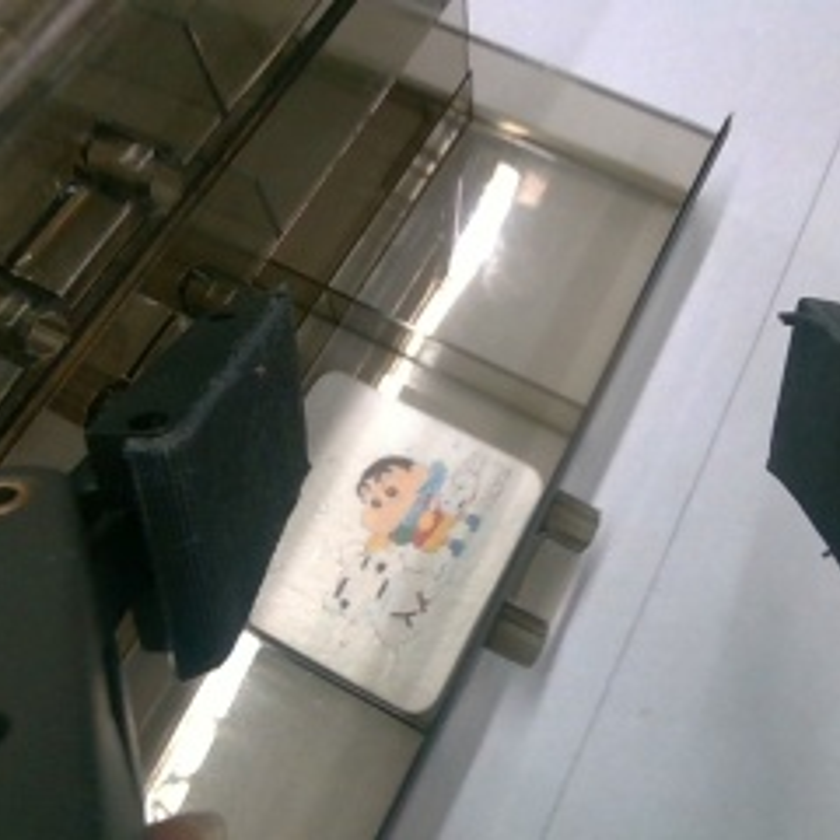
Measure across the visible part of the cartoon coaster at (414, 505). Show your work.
Actual span: about 5.9 cm
Edge pixels: (315, 663), (436, 422)
Span in pixels = sqrt((436 - 315)^2 + (663 - 422)^2) = 270 px
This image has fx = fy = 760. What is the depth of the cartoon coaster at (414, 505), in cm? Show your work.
Depth = focal length * actual span / span in pixels = 760 * 5.9 / 270 = 16.6 cm
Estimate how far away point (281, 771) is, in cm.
15.2
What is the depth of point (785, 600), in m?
0.16
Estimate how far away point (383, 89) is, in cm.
16.6
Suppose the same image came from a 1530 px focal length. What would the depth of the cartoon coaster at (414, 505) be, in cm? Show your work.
Depth = focal length * actual span / span in pixels = 1530 * 5.9 / 270 = 33.4 cm
